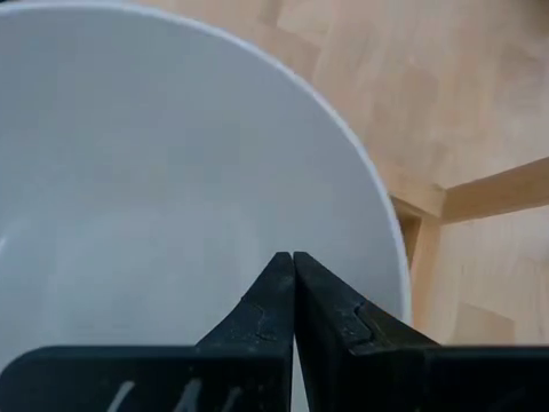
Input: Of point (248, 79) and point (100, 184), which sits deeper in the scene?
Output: point (100, 184)
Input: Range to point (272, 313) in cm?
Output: 6.9
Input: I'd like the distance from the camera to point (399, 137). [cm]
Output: 25.6
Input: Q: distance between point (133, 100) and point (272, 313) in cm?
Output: 10.1
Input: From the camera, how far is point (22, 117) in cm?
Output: 12.4
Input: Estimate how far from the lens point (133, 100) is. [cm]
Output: 13.3
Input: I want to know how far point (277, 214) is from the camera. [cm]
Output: 15.2
